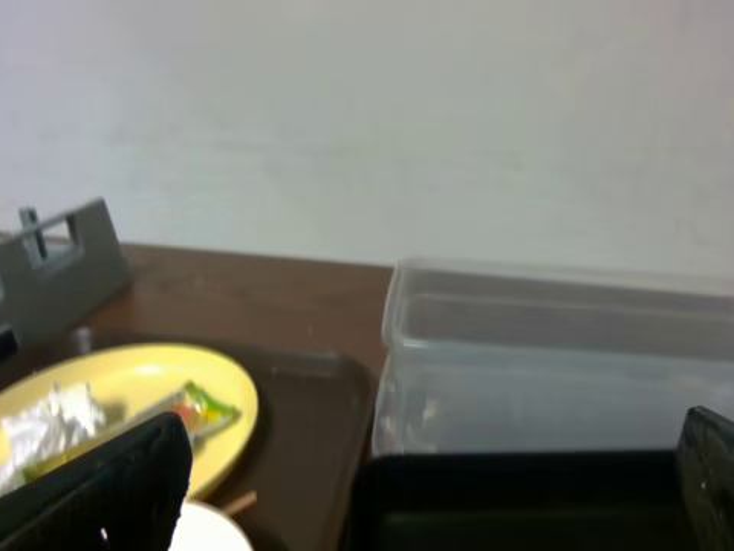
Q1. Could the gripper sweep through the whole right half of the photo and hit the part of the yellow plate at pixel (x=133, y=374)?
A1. no

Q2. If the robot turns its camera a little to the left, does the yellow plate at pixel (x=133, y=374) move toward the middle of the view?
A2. yes

